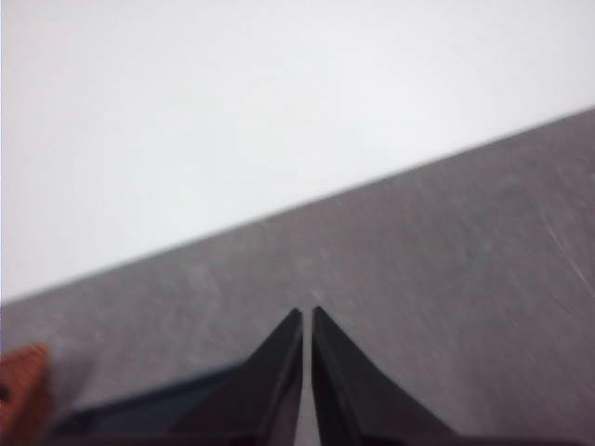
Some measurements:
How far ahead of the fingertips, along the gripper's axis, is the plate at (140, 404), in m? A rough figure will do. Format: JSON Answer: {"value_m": 0.24}
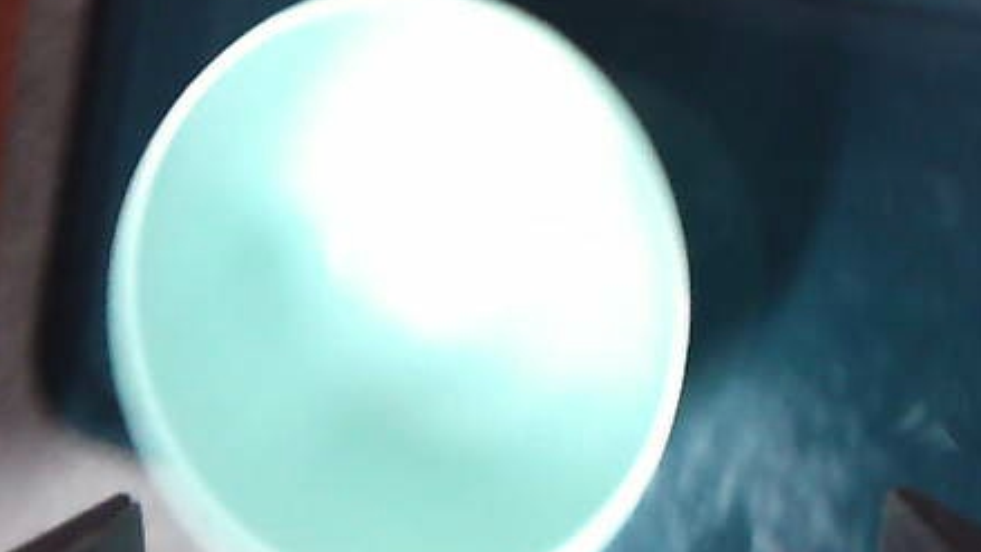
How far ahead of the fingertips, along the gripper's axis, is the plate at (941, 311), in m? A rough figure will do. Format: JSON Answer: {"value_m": 0.09}
